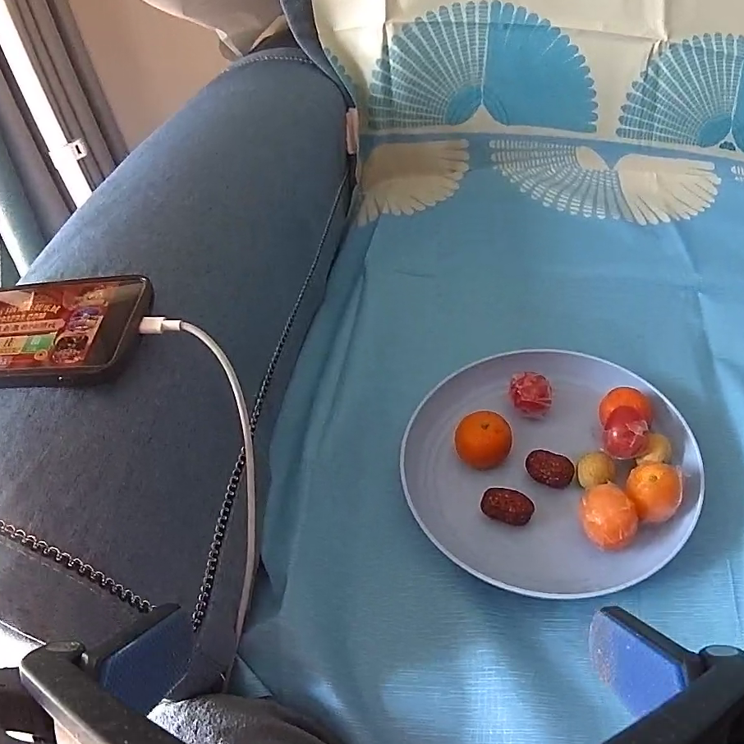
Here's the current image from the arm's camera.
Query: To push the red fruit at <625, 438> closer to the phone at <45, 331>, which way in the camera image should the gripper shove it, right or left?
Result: left
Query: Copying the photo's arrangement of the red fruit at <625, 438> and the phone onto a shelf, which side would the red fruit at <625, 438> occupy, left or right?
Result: right
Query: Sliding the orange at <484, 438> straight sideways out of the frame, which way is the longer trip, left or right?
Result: left
